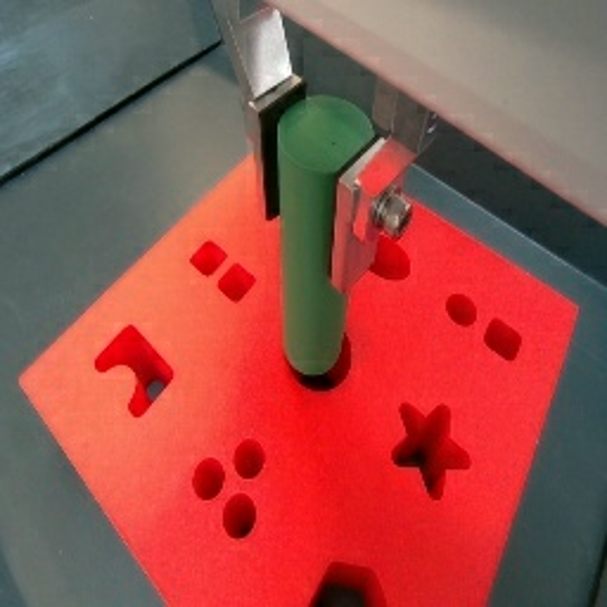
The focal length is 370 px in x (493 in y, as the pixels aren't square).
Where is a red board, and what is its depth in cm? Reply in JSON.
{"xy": [240, 484], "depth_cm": 17.3}
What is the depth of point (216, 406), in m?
0.191
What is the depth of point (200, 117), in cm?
39.3
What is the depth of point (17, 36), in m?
0.354
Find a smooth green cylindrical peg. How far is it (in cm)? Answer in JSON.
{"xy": [318, 138], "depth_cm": 12.4}
